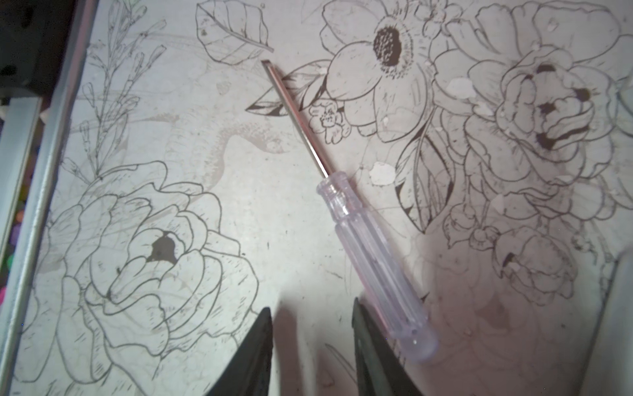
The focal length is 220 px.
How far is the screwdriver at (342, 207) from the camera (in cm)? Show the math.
Actual size ~ 15.7 cm
Edge pixels: (262, 61), (427, 359)
Apparent size = sqrt((427 - 262)**2 + (359 - 61)**2) = 341 px
Distance = focal length * actual size / apparent size = 220 * 15.7 / 341 = 10.1 cm
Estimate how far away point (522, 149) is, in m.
0.103
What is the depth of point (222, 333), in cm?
10.3
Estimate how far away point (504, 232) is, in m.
0.098
